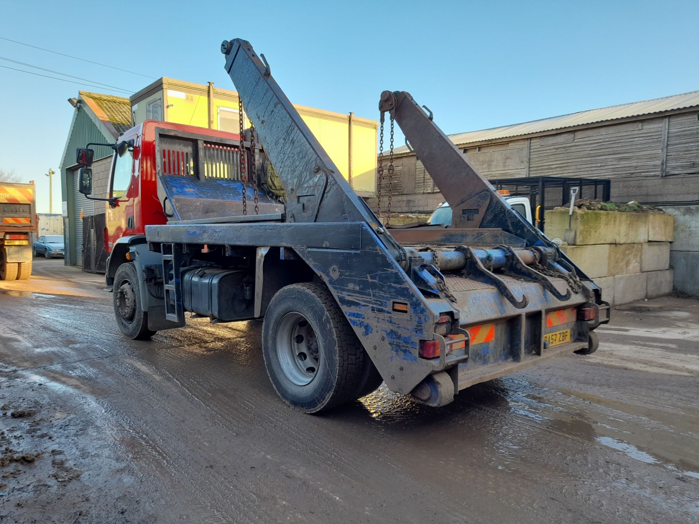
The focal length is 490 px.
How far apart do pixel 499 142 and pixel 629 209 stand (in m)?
6.85

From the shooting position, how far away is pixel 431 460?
3279 millimetres

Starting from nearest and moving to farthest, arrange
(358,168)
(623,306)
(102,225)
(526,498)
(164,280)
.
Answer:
(526,498), (164,280), (623,306), (102,225), (358,168)

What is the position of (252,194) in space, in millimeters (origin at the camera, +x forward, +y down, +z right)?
(7062, -981, -1407)

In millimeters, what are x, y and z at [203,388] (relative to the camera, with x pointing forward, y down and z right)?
(4789, 1239, -1432)

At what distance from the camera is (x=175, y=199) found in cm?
618

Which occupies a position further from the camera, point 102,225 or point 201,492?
point 102,225

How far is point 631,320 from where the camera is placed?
8.98 metres

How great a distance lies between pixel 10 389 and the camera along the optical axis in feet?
15.5

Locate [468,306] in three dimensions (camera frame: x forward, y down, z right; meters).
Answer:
(3.52, 0.32, 0.86)

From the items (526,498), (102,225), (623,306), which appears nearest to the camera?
(526,498)

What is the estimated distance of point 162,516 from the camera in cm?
265

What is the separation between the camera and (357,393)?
12.5 ft

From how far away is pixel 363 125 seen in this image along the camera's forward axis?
2178cm

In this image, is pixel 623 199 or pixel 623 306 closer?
pixel 623 306

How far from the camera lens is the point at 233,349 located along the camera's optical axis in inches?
252

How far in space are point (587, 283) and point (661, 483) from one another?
1.96m

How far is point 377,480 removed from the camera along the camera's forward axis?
3014 millimetres

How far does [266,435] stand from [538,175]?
15555 mm

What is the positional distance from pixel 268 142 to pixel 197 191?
7.32ft

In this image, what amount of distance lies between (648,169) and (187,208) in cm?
1294

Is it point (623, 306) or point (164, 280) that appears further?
point (623, 306)

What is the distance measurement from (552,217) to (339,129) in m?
12.8
